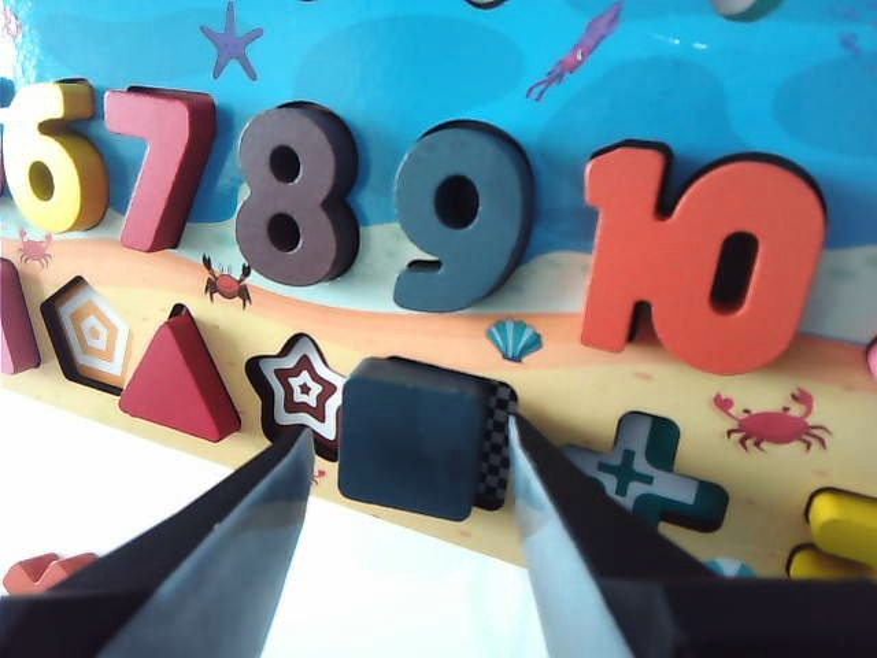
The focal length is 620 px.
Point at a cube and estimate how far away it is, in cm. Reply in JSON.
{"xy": [415, 435], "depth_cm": 14.1}
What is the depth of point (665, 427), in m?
0.135
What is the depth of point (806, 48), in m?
0.104
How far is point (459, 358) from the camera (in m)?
0.145
